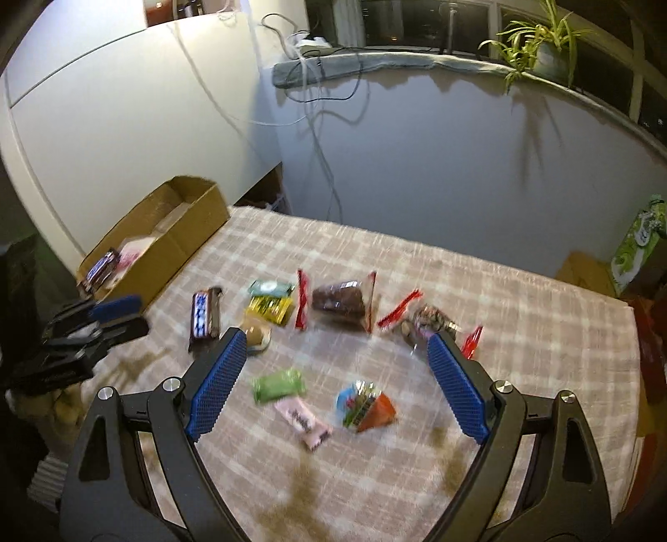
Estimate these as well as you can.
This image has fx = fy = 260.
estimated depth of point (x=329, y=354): 0.21 m.
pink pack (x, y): (x=302, y=421)
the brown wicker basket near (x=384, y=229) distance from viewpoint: No brown wicker basket visible.
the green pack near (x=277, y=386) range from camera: 0.20 m.
